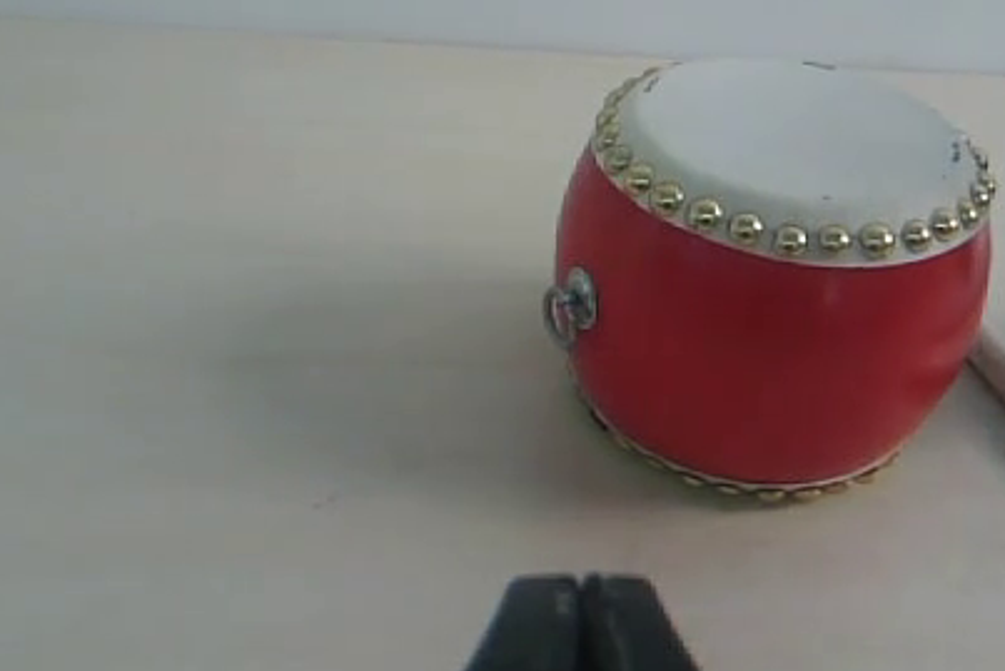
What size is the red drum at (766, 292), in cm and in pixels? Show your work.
Physical size ≈ 14.7 cm
Opposite edges: (730, 491), (808, 64)
Apparent size = sqrt((808 - 730)^2 + (491 - 64)^2) = 434 px
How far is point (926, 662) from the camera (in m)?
0.354
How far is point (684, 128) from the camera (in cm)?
37.2
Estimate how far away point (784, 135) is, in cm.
37.4
